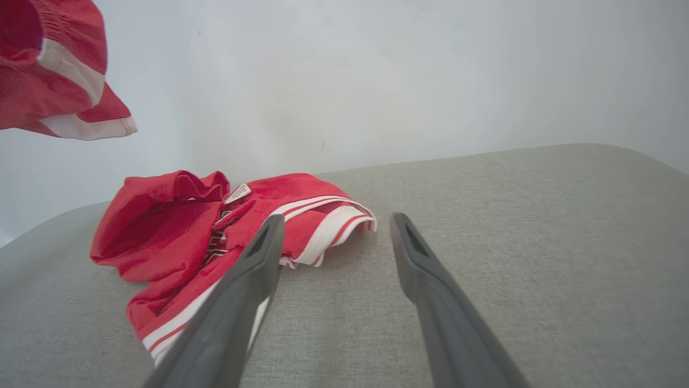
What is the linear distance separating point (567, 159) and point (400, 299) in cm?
32.3

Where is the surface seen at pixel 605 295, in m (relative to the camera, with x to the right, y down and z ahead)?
(0.176, 0.055, 0.171)

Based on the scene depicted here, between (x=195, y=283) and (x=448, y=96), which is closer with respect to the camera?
(x=195, y=283)

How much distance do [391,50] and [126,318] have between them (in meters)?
0.53

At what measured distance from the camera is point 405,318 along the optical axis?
182 millimetres

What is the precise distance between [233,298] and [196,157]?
655 mm

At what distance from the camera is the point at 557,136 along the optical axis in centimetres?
51.5

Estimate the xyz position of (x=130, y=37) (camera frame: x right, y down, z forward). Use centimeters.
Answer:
(-42.6, -34.9, 49.7)

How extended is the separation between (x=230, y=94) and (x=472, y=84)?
0.48 meters

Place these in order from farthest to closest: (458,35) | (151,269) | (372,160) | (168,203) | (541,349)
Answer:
(372,160) → (458,35) → (168,203) → (151,269) → (541,349)

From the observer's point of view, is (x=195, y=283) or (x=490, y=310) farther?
(x=195, y=283)

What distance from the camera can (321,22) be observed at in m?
0.46

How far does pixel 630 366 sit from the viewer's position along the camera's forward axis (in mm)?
136

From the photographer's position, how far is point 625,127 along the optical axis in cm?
49.1

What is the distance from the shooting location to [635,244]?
0.660 ft

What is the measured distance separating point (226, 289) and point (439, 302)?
2.34 inches

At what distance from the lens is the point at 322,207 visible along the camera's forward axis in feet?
0.72

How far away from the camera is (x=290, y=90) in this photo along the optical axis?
0.52m

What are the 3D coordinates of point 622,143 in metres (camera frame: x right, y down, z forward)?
(0.559, -0.144, 0.506)

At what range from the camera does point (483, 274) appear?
19.9 cm

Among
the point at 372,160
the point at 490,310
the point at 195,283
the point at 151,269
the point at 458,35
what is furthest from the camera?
the point at 372,160

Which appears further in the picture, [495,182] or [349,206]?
[495,182]

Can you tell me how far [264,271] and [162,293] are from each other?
6.99 inches
